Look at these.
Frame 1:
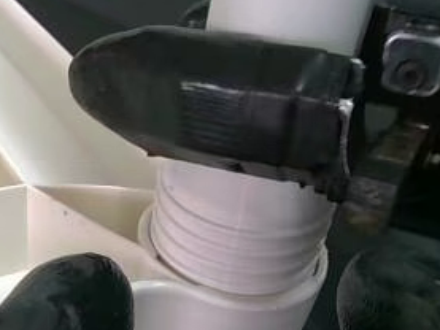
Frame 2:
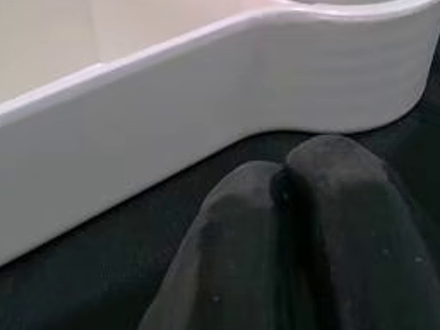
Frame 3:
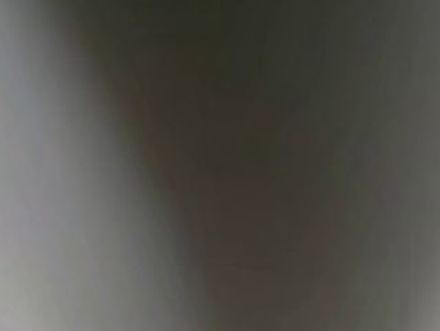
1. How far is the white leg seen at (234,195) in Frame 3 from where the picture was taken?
37 millimetres
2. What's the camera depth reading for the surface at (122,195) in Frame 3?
39 millimetres
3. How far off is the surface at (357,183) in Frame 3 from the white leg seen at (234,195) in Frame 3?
14 millimetres
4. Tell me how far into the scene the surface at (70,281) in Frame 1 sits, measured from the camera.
81 millimetres
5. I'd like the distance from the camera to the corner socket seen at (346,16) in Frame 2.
145 millimetres
